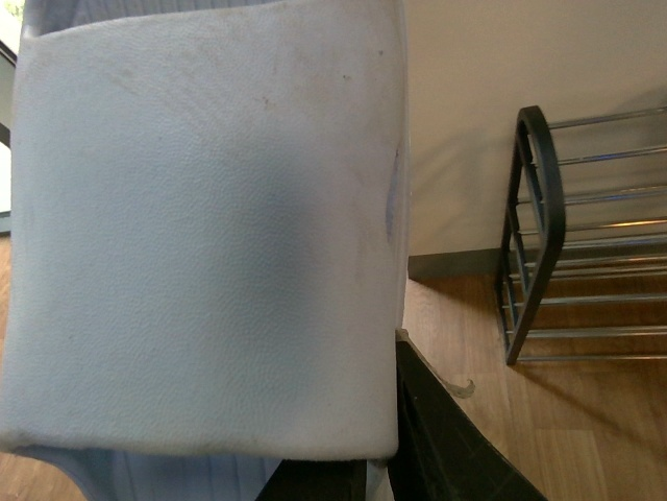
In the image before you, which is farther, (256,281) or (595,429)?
(595,429)

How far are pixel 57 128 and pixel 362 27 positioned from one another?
0.05 m

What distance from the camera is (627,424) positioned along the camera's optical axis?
2.068 feet

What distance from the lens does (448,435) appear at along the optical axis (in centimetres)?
6.4

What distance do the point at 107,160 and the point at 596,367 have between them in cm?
79.8

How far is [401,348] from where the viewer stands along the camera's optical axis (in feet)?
0.26

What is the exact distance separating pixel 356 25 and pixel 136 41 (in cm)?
3.6

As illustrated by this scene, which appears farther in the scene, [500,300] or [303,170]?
[500,300]

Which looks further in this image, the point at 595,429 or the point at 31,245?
the point at 595,429

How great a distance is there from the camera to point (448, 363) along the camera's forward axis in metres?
0.74

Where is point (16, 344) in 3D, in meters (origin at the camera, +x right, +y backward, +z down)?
(-0.051, -0.066, 0.014)

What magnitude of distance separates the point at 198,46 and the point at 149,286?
3.7 centimetres

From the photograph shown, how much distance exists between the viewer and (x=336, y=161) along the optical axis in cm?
6.5

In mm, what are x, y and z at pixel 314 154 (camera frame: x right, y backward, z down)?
(-3, -64, -16)

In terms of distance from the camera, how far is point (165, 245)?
61 mm

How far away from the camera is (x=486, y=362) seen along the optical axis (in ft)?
2.38

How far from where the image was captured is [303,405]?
0.06m
